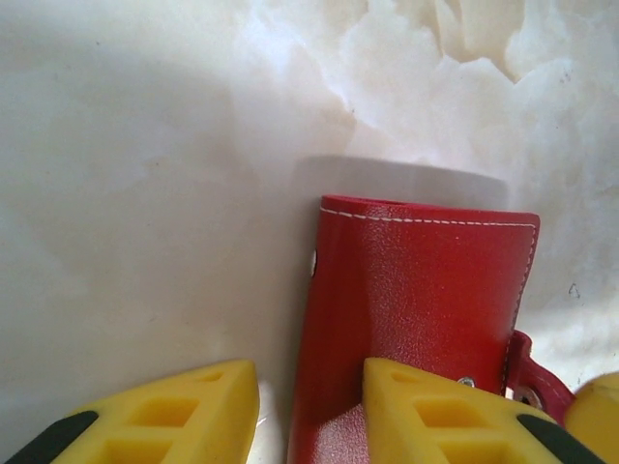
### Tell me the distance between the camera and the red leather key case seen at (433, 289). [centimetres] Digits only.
9.5

